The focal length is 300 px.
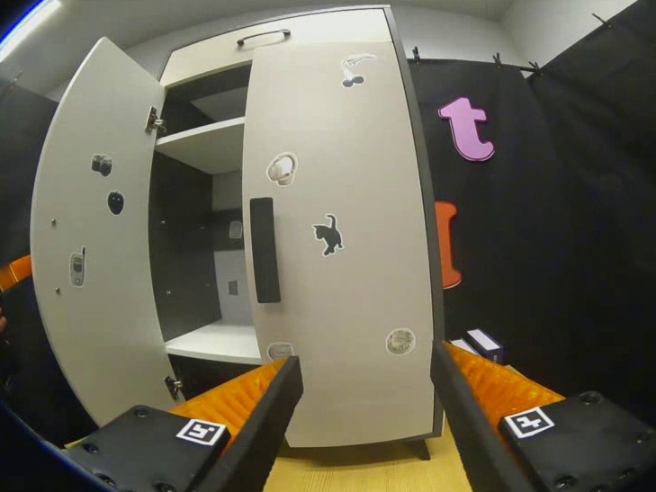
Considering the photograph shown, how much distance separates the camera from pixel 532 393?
75 millimetres

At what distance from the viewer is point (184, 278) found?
23.40 inches

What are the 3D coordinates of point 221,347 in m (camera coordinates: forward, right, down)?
(0.486, -0.202, 0.217)

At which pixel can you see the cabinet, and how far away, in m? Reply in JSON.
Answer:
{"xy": [202, 143], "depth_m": 0.506}

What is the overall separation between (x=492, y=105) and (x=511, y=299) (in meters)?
0.796

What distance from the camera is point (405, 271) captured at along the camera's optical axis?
36.6 centimetres

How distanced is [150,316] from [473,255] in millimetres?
888

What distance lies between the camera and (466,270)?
835 mm

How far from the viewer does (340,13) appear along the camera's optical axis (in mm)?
409

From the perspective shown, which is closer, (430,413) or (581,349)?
(430,413)

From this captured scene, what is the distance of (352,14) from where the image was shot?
404mm

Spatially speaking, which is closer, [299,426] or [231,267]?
[299,426]

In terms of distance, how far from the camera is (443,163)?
83.3 centimetres

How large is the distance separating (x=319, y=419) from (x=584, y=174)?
113.6cm

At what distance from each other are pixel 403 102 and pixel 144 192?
48.4 cm

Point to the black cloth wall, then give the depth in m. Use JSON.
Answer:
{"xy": [589, 215], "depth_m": 0.692}

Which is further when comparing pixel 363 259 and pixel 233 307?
pixel 233 307

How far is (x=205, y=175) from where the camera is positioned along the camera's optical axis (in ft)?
2.260

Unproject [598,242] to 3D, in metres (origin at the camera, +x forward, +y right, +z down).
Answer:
(0.666, 0.928, 0.004)
